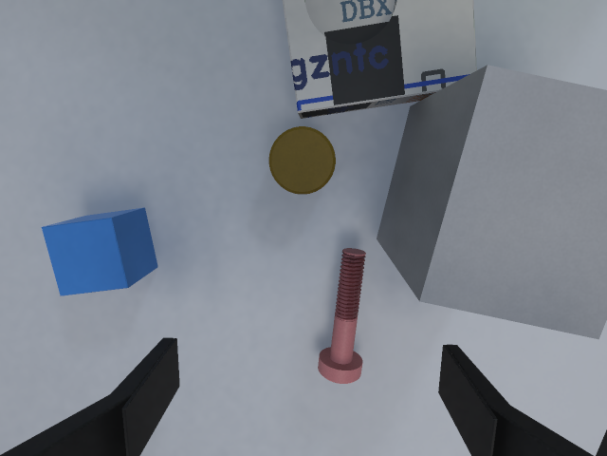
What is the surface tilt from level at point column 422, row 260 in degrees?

90

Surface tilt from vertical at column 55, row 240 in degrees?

90

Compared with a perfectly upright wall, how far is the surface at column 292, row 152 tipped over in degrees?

90

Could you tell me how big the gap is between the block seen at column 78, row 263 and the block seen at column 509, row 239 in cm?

10

